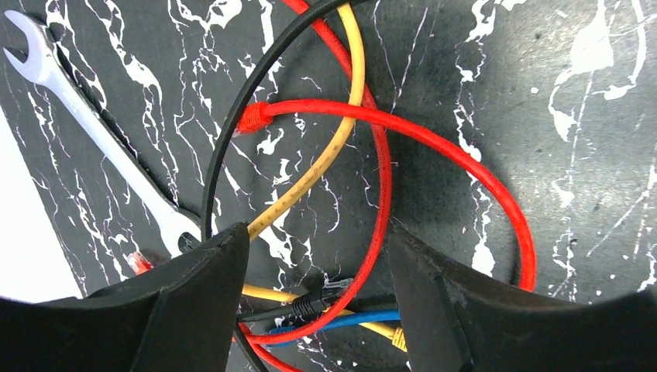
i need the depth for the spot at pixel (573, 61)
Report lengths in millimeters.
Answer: 134 millimeters.
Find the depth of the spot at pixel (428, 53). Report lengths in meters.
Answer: About 0.153 meters from the camera.
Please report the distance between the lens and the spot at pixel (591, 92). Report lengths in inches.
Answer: I'd say 5.3 inches.
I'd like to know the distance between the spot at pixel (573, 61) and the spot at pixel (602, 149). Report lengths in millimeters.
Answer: I get 40 millimeters.
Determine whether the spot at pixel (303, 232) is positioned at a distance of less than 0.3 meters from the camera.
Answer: yep
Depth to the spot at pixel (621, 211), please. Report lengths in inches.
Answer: 5.7 inches from the camera.
